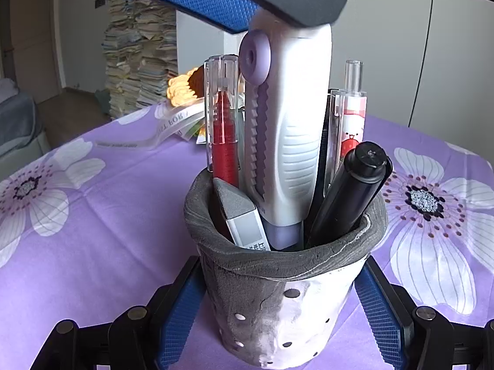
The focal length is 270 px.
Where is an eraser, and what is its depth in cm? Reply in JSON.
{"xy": [240, 218], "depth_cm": 8.4}
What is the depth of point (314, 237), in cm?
8.5
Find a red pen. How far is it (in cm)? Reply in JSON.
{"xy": [223, 126], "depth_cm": 9.0}
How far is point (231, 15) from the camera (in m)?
0.077
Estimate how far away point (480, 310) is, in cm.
14.8
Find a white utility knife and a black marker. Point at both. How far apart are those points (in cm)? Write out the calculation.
White utility knife: pixel (293, 135), depth ≈ 7.2 cm
Black marker: pixel (350, 187), depth ≈ 6.4 cm
Offset across the image ≈ 2.0 cm
Depth offset = 7.2 - 6.4 = 0.8 cm
Distance = √(offset across the image² + depth offset²) = √(2.0² + 0.8²) = 2.2 cm
